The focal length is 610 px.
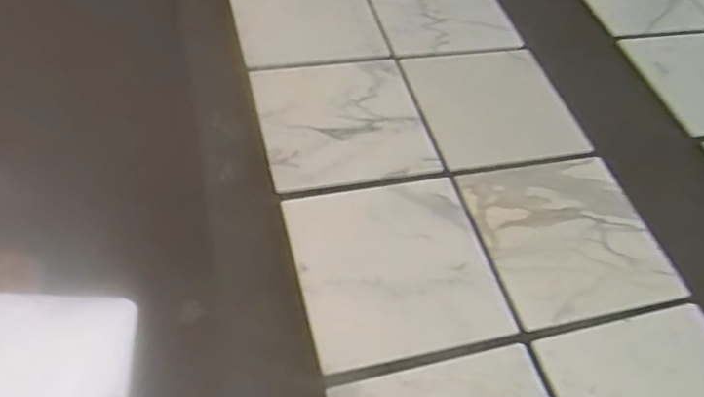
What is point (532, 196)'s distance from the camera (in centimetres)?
102.5

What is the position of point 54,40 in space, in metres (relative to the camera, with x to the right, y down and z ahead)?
(-0.920, -0.488, 1.873)

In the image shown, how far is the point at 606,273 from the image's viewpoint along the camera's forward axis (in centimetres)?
94.6

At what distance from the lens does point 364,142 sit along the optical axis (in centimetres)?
105.1

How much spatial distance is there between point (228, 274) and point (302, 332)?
14.6 centimetres

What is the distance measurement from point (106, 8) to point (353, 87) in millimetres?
1025

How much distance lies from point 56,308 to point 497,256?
0.684 meters

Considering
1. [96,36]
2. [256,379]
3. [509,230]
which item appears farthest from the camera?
[96,36]

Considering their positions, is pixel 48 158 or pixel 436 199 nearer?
pixel 436 199

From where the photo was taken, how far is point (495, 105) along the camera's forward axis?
44.58 inches

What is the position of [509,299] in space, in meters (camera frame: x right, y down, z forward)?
(0.233, 0.150, 0.894)

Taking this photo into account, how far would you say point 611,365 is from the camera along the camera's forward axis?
0.855 m

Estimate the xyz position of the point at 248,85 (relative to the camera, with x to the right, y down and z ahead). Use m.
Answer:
(-0.197, -0.214, 1.148)

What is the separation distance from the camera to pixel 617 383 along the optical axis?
2.745 feet

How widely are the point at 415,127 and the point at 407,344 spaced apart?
16.19 inches

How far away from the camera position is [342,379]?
81.5cm

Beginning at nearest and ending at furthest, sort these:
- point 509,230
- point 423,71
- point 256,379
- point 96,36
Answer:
point 256,379, point 509,230, point 423,71, point 96,36

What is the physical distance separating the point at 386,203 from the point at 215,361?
364mm

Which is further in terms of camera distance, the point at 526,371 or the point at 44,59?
the point at 44,59

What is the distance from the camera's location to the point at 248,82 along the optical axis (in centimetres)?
115.0

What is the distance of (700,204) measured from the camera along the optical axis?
3.585 ft

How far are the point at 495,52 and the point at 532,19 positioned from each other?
19.5 cm

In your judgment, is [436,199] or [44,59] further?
[44,59]
